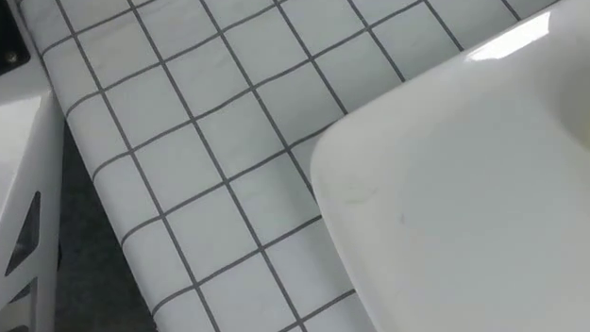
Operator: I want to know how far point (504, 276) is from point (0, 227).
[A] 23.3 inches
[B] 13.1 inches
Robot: [B] 13.1 inches
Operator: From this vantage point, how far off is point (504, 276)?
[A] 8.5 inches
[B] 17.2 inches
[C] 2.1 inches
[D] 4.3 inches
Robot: [B] 17.2 inches
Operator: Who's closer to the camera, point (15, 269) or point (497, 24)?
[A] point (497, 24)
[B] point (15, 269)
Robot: [A] point (497, 24)
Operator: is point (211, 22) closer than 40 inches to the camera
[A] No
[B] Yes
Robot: [B] Yes
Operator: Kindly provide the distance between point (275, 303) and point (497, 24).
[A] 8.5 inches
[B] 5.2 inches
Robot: [A] 8.5 inches
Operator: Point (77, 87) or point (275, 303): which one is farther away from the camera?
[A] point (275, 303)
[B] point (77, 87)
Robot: [B] point (77, 87)
